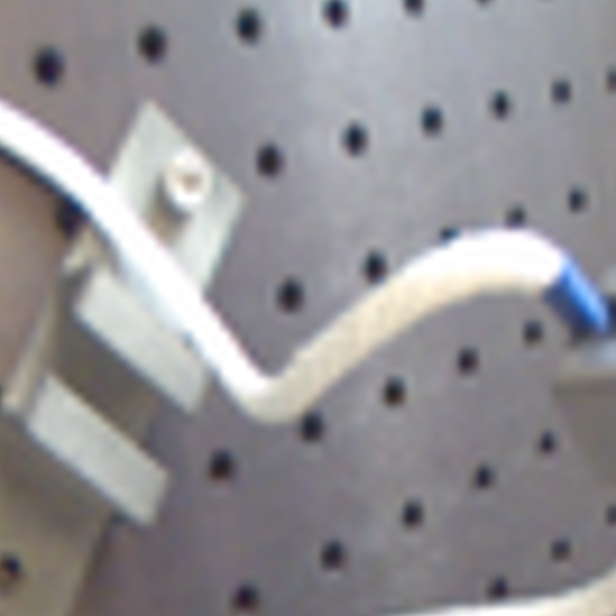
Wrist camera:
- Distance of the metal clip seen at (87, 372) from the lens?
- Looks like 0.200 m.
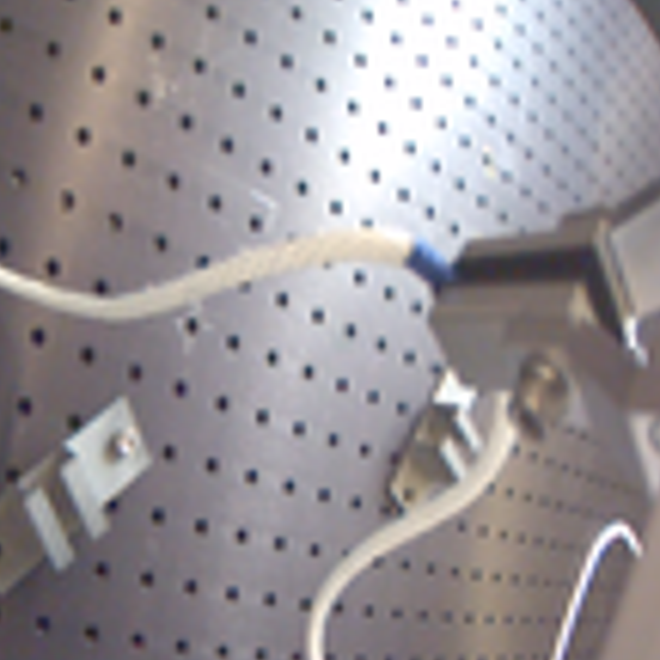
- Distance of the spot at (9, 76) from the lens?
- Looks like 0.258 m.
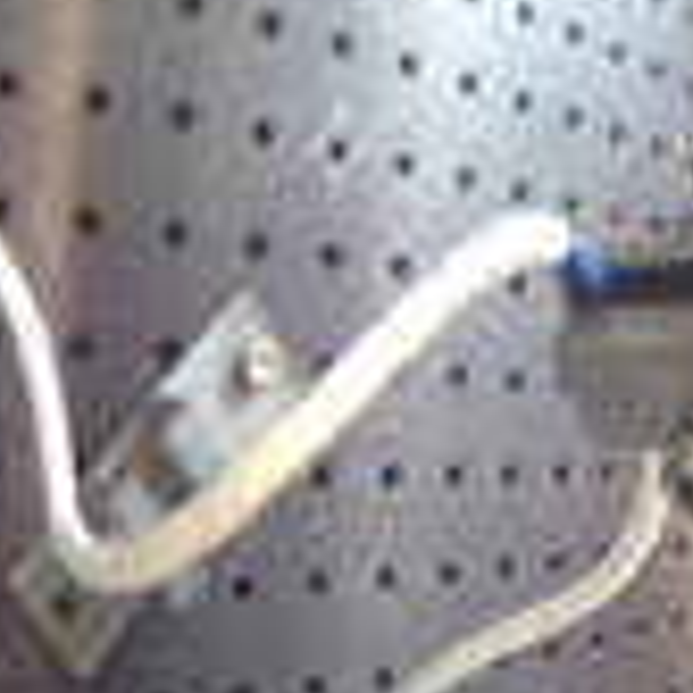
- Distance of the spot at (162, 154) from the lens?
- Looks like 0.233 m.
